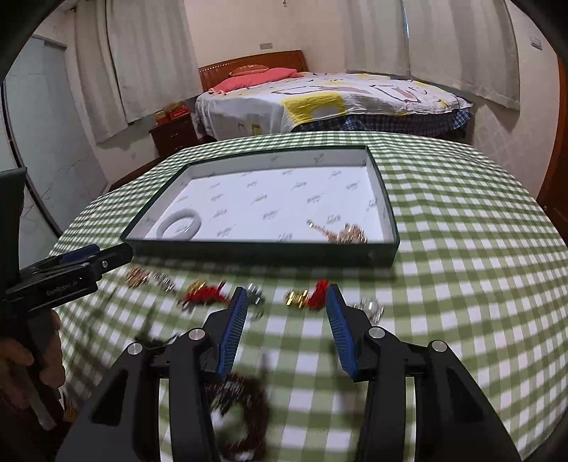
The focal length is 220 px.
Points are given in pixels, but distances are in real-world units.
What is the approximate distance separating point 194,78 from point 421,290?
8.513 ft

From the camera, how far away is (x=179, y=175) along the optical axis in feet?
1.160

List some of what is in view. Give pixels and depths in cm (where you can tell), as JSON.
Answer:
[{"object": "gold chain", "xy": [340, 235]}, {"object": "red-and-gold ornament", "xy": [309, 299], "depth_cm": 16.8}, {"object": "dark beaded bracelet", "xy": [245, 415]}]

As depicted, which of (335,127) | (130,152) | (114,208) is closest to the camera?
(114,208)

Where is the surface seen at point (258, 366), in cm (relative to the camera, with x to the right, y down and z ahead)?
(-2.1, 9.3, 13.9)

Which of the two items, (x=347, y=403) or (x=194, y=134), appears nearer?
(x=347, y=403)

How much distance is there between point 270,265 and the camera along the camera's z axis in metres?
0.206

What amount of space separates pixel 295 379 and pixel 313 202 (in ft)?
0.655

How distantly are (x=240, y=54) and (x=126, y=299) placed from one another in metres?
2.801

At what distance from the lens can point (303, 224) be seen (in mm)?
240

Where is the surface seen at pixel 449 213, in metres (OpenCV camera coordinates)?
(0.206, -0.031, 0.217)

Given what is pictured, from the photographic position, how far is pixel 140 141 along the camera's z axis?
1894 mm

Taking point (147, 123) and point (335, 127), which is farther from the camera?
point (147, 123)

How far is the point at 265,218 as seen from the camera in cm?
25.9

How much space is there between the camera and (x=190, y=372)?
5.5 centimetres

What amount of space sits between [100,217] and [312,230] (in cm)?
50.2

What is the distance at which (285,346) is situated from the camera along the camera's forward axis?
0.485ft

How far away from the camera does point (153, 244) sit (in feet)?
0.711
